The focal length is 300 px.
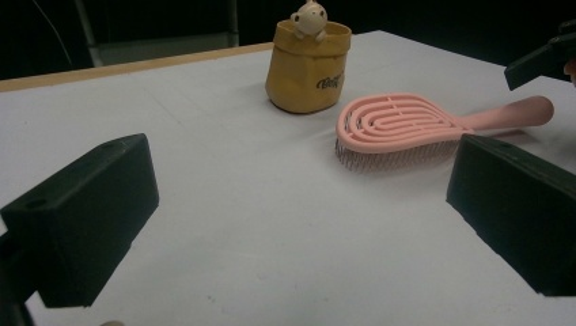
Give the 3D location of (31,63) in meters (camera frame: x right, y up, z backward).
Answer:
(-1.123, 0.439, -1.285)

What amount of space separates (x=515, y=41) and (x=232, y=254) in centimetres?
120.9

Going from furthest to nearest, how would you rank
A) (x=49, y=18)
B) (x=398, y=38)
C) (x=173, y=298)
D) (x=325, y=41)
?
(x=49, y=18) → (x=398, y=38) → (x=325, y=41) → (x=173, y=298)

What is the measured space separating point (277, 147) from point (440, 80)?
30.2 cm

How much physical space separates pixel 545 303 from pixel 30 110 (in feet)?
1.352

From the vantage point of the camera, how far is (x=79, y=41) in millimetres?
1330

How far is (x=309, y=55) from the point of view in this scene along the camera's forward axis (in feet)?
0.883

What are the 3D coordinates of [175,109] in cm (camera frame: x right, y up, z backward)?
(-11.2, 5.4, -29.7)

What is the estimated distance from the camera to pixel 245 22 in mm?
1830

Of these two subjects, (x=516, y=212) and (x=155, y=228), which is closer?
(x=516, y=212)

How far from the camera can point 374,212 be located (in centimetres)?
19.8

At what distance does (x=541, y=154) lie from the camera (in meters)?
0.273

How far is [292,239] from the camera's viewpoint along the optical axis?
0.174 meters

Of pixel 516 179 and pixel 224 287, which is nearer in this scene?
pixel 516 179

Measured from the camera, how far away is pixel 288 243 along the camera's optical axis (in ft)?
0.563

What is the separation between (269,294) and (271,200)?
0.067 metres

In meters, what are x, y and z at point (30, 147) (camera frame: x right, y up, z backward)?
(-0.200, 0.012, -0.227)

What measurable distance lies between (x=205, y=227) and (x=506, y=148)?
153 mm

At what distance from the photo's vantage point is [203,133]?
262mm

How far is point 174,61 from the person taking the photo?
44.4cm

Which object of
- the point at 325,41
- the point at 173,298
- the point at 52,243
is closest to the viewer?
the point at 52,243

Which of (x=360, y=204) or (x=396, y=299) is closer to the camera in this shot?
(x=396, y=299)

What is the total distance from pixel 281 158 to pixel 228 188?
0.179ft
